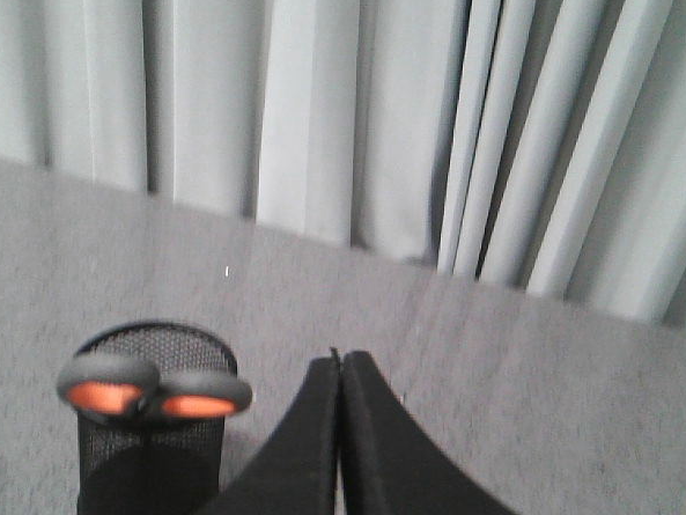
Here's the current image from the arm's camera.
(1) Give the depth of the surface at [68, 468] relative to the camera. Use centimetres. Format: JSON
Solution: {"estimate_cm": 36.4}
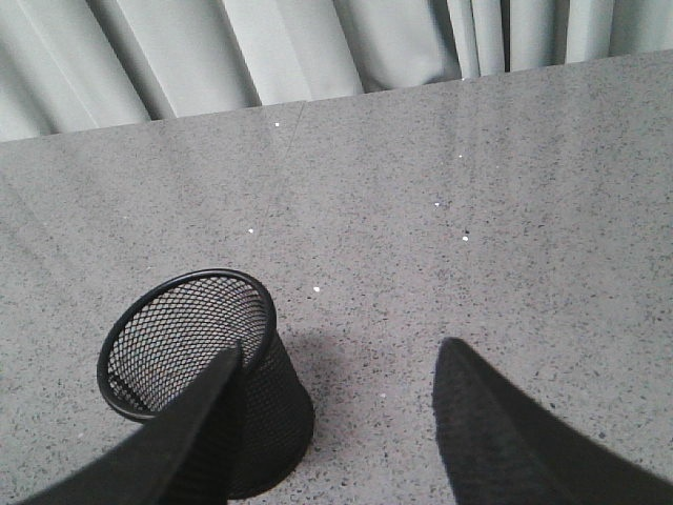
(2) Give the depth of the surface at [612, 157] relative to the camera. Use centimetres. Format: JSON
Solution: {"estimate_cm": 42.7}
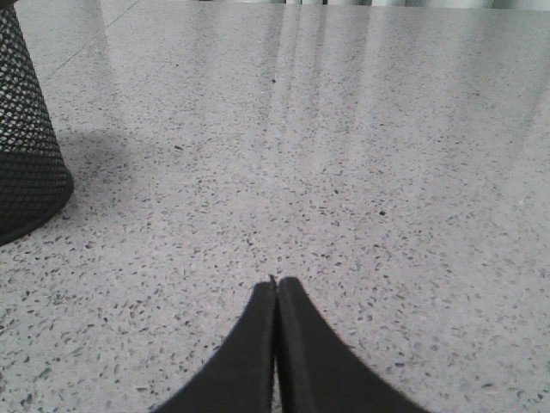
(3) Give the depth of the surface at [204, 209] relative to the camera. Use centimetres. Format: JSON
Solution: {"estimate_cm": 21.1}
